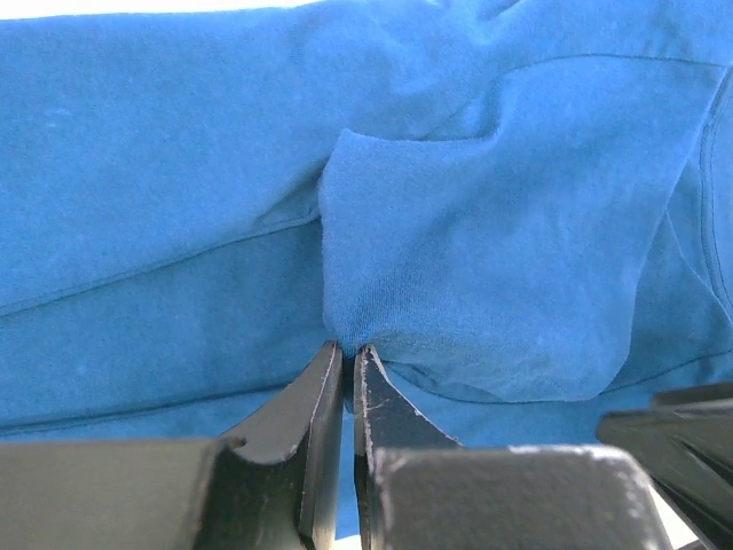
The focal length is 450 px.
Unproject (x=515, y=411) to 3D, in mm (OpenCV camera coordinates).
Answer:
(72, 67, 225)

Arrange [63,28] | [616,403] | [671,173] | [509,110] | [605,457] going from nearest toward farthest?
[605,457], [63,28], [509,110], [671,173], [616,403]

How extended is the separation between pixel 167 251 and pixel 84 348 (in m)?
0.051

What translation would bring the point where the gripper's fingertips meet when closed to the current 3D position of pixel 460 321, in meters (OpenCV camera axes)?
(0.040, -0.009, 0.015)

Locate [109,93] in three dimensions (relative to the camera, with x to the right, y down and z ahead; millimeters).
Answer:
(-94, -66, 157)

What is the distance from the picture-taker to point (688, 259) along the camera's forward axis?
24.6cm

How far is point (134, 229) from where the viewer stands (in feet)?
0.551

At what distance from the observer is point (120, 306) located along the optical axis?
174mm

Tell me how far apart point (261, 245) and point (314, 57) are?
0.249 ft

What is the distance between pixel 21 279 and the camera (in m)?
0.164

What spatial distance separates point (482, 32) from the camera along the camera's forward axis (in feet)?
0.630

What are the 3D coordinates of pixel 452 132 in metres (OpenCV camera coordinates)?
(0.033, -0.062, 0.188)

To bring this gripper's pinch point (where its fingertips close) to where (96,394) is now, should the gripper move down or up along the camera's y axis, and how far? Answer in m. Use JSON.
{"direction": "down", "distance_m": 0.022}

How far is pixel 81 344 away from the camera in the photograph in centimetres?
17.3

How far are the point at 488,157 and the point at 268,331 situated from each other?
0.117 metres

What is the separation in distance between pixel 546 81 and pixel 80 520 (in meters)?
0.225

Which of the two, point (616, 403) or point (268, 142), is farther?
point (616, 403)

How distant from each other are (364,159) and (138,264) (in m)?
0.095

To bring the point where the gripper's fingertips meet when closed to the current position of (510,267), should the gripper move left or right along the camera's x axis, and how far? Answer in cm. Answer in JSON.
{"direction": "right", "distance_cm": 6.4}

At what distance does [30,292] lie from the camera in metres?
0.165

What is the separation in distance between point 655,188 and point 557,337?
0.095 meters

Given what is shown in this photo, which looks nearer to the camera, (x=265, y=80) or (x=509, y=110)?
(x=265, y=80)

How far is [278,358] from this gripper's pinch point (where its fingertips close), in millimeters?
57

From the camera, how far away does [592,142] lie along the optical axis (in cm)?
20.9

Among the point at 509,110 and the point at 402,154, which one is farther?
the point at 509,110

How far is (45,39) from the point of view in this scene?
15.0cm

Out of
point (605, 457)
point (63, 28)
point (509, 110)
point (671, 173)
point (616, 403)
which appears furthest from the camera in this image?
point (616, 403)
